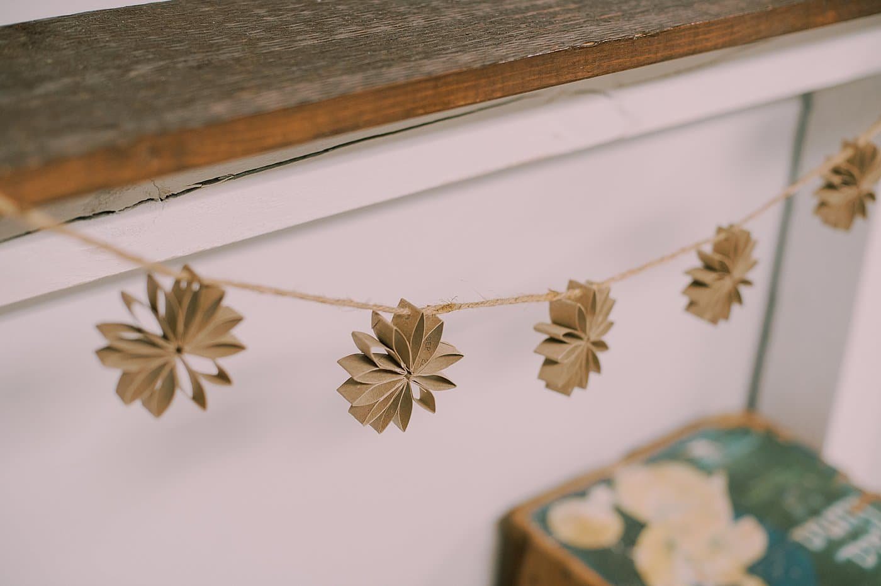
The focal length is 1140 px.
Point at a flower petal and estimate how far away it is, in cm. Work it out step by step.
Pixel: (365, 369)
Endpoints: (336, 360), (400, 377)
Size in pixels = √((400 - 336)² + (377 - 360)²) = 66 px
Physical size ≈ 3.8 cm
Depth = focal length × physical size / size in pixels = 1140 × 3.8 / 66 = 65.6 cm
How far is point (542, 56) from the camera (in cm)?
64.9
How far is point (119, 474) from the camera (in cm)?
79.0
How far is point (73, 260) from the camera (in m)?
0.659
